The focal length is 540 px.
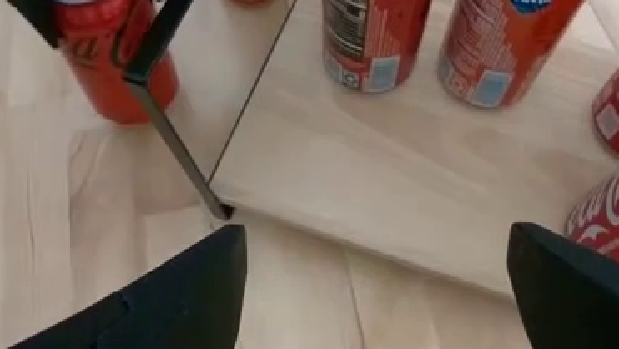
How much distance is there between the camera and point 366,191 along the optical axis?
344 mm

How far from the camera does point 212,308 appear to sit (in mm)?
86

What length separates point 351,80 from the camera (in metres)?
0.36

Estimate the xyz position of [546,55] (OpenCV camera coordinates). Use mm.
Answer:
(143, -71, 315)

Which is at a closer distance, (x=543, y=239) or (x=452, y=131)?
(x=543, y=239)

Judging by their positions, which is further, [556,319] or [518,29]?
[518,29]

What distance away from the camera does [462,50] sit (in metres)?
0.33

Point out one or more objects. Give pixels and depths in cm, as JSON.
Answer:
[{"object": "shelf", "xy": [371, 164], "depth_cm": 35.1}]

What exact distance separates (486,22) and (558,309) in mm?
243

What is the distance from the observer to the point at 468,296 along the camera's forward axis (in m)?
0.35

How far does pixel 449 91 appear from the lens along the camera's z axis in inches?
14.53

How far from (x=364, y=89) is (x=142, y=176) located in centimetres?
17.1

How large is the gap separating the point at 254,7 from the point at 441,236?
0.25 metres

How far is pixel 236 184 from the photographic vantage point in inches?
13.67

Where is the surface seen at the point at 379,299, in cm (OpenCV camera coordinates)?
(4.6, 8.1, 35.6)

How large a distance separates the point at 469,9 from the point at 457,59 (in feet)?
0.14

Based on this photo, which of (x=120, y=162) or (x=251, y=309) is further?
(x=120, y=162)

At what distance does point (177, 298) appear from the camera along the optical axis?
0.07m
